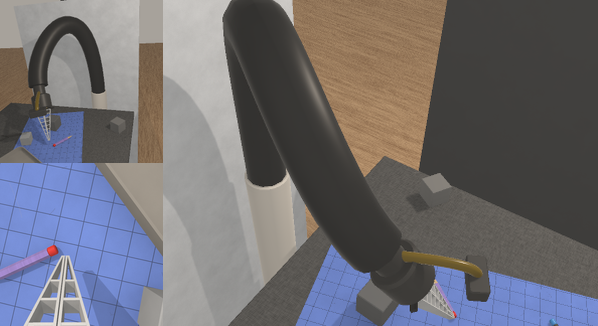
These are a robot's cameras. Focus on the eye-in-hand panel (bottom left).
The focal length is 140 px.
Check whether the distance from the camera to the pencil at (22, 264) is below 6 centimetres. Write 1 for yes and 0 for no.
0
Need to know the nearer one: the cube at (162, 308) or pixel (133, 282). Answer in a sentence.
Between the cube at (162, 308) and pixel (133, 282), the one more in the foreground is the cube at (162, 308).
Need depth of pixel (94, 209) from the camera. Tell me briefly.
In camera coordinates, pixel (94, 209) has a depth of 15 centimetres.
Say the depth of pixel (73, 225). Answer in a sentence.
From the viewpoint of this photo, pixel (73, 225) is 15 centimetres away.
